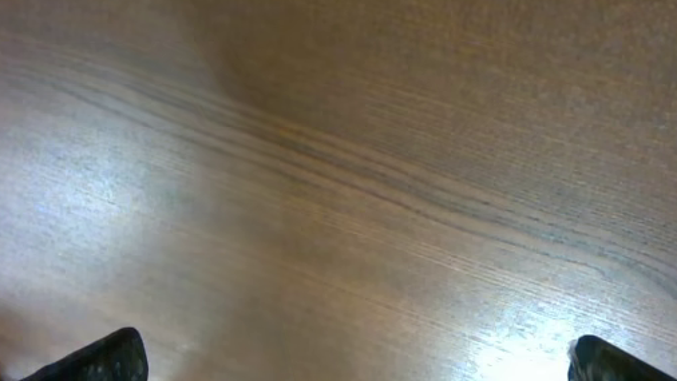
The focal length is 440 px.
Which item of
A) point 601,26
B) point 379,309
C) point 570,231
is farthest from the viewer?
point 379,309

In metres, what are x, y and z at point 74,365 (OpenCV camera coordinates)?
(-0.045, 0.030, 0.075)

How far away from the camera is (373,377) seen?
0.316 meters

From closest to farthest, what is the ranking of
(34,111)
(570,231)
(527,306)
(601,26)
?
(601,26) → (570,231) → (527,306) → (34,111)

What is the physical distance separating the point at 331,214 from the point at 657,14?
0.676 feet

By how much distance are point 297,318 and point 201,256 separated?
0.085 m

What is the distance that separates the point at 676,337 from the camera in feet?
0.801

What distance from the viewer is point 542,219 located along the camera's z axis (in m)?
0.246

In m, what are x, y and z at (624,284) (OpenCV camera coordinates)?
(0.167, 0.055, 0.244)

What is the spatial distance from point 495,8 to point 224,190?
7.97 inches

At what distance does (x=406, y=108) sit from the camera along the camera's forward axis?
0.821 feet

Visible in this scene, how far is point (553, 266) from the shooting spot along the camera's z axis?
0.253 metres

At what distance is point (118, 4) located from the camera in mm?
283

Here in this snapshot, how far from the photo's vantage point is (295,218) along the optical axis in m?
0.293

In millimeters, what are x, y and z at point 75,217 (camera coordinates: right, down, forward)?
(-206, 21, 350)

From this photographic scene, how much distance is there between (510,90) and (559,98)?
2.6cm

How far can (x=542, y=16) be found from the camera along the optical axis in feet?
0.709

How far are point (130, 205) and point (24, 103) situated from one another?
0.348 ft

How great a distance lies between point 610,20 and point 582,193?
0.296 ft

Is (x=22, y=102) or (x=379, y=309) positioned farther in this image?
(x=22, y=102)

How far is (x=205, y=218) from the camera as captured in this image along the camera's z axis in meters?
0.314

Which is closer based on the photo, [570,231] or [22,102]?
[570,231]

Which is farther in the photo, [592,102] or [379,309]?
[379,309]
